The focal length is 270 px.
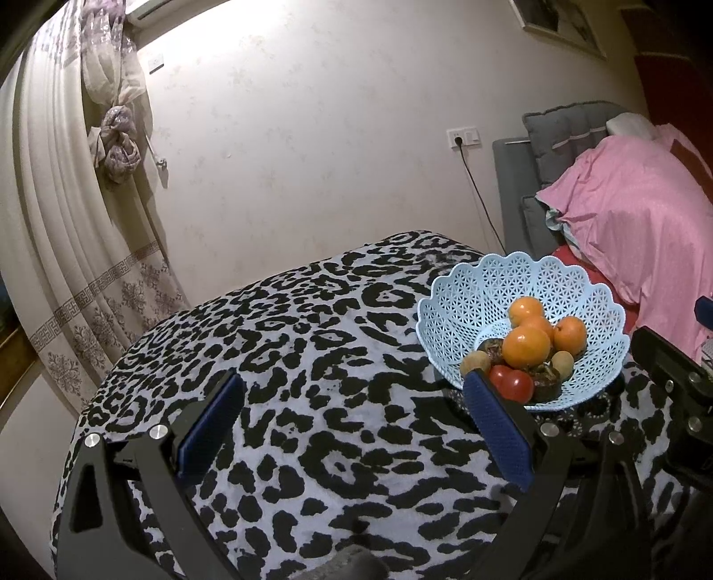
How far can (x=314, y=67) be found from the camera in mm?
871

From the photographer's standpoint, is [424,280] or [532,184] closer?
[424,280]

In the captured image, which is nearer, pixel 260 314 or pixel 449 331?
pixel 449 331

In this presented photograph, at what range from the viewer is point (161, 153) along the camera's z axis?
91.7cm

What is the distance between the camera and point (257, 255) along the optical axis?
120.4cm

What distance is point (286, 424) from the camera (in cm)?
24.6

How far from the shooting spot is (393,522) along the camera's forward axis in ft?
0.469

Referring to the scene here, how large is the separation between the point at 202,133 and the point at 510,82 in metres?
1.568

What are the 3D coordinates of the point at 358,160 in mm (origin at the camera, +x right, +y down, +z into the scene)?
(23, -580, 1090)

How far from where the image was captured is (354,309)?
1.256ft

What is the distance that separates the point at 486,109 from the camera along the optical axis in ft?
3.384

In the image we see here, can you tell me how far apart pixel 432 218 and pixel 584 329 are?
1130 mm

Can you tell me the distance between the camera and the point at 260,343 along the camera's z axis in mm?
369

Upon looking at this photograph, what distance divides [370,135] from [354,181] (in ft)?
0.726

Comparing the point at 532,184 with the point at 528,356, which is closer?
the point at 528,356

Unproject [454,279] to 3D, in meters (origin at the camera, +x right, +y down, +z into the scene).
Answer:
(0.117, -0.017, 0.301)

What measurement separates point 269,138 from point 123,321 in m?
0.945
